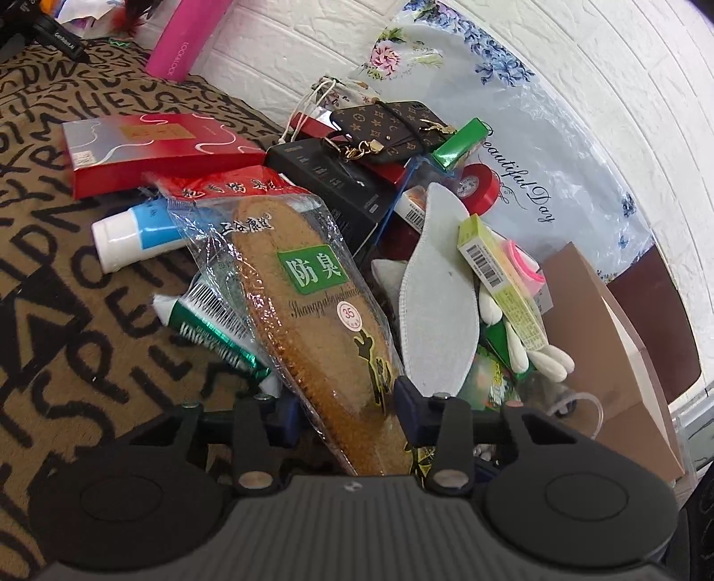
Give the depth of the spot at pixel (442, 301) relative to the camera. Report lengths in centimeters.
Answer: 23.0 cm
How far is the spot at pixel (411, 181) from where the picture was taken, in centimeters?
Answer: 28.8 cm
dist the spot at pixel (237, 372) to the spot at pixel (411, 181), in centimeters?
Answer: 22.8 cm
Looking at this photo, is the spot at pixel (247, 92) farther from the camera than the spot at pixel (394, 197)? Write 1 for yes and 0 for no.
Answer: 1
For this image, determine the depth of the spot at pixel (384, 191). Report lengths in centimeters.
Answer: 27.6 cm
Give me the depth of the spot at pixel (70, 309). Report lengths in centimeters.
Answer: 11.2 cm
